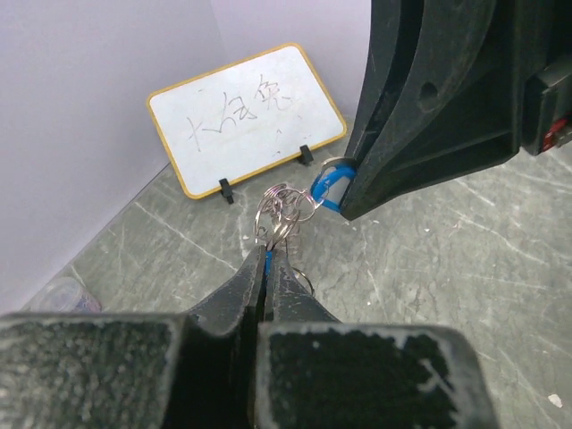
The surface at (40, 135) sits 508mm from the camera.
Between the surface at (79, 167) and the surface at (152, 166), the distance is 149mm.
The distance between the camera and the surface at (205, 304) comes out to 89mm.
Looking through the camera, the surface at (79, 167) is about 570mm away.
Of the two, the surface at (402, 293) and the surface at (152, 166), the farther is the surface at (152, 166).
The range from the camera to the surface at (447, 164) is 155mm.
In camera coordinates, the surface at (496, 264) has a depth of 403mm.
